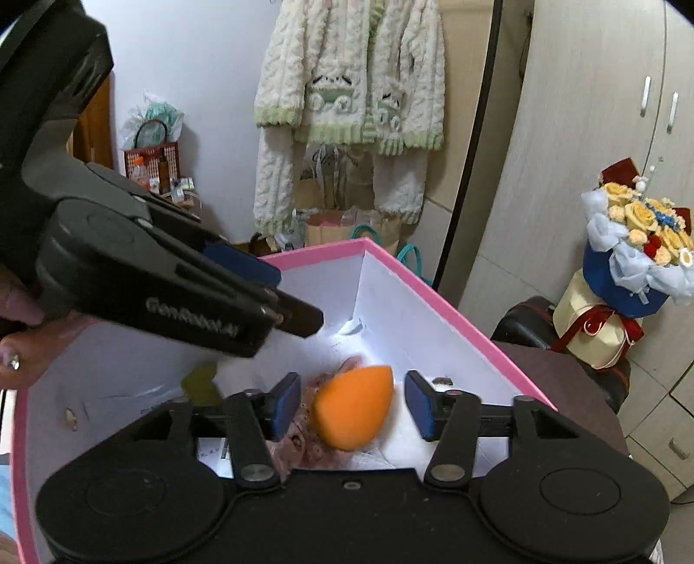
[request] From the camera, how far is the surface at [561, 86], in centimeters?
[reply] Roughly 49.7cm.
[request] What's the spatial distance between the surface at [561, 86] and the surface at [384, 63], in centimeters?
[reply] Roughly 46.5cm.
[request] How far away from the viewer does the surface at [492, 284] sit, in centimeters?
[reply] Roughly 85.8cm.
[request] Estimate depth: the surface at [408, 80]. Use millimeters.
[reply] Roughly 753mm.
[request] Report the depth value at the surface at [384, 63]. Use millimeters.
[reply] Roughly 694mm.
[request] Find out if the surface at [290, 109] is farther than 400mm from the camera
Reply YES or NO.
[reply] YES.
